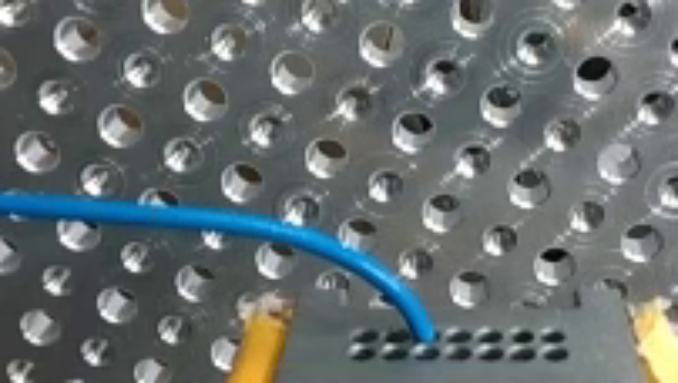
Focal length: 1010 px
Depth-wise, of the spot at pixel column 226, row 280 and the spot at pixel column 676, row 8, the nearer is the spot at pixel column 676, row 8.
Depth-wise, of the spot at pixel column 572, row 102 and the spot at pixel column 203, row 280, the nearer is the spot at pixel column 572, row 102.
The spot at pixel column 676, row 8 and the spot at pixel column 572, row 102 are three centimetres apart.
The depth of the spot at pixel column 367, row 31 is twenty-one centimetres.
The camera sees the spot at pixel column 344, row 277 at a depth of twenty-three centimetres.
Seen from the camera, the spot at pixel column 585, row 263 lies at a depth of twenty-two centimetres.
The Euclidean distance from the spot at pixel column 585, row 263 to the spot at pixel column 226, row 280 measures eight centimetres.
